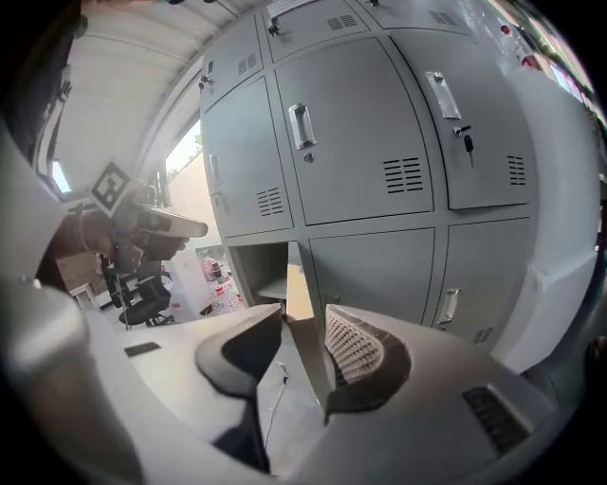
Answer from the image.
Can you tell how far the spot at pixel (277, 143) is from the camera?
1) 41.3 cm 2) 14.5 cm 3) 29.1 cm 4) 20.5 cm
3)

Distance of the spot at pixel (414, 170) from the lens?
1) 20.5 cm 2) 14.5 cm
1)

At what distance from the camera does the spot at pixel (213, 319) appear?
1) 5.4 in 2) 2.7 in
2)

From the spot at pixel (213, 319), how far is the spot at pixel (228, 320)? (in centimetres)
0.9 cm

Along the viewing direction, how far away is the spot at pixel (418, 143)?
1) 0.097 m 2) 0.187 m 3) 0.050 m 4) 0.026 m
2)

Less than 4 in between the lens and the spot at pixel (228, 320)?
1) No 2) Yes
2)

